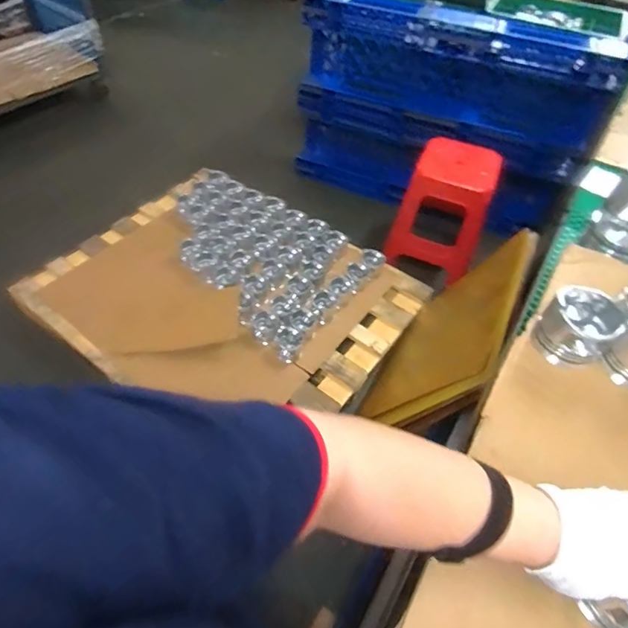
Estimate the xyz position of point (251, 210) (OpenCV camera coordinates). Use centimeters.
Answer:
(-29.9, -48.8, 212.9)

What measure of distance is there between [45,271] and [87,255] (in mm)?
183

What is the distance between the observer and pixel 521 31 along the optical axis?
185.9 centimetres

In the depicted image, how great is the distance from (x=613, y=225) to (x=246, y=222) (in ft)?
4.86

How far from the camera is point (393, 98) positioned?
237.7cm

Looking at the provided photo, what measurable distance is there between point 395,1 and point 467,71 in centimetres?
45.2

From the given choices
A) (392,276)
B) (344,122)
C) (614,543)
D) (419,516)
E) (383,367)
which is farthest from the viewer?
(344,122)

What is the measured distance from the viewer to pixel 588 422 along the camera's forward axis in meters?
0.65

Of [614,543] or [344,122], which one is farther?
[344,122]

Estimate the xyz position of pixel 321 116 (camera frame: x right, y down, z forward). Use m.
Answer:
(0.035, -1.100, 2.535)

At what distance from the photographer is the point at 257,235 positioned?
2.03 metres

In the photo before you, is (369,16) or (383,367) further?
(369,16)

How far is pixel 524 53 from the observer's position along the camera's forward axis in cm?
186.5

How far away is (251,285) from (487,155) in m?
1.08

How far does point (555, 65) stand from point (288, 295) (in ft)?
4.69

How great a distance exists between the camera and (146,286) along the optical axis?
1855mm

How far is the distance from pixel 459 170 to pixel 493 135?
568mm

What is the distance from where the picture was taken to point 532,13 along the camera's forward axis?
2.14 m

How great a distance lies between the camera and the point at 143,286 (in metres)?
1.86

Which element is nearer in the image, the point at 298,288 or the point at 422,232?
the point at 298,288

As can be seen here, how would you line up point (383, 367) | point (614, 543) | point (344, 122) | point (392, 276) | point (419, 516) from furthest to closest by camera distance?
point (344, 122) > point (392, 276) > point (383, 367) > point (614, 543) > point (419, 516)

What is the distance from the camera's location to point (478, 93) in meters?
2.20

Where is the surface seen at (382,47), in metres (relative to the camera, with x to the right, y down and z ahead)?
(0.320, -1.256, 2.153)
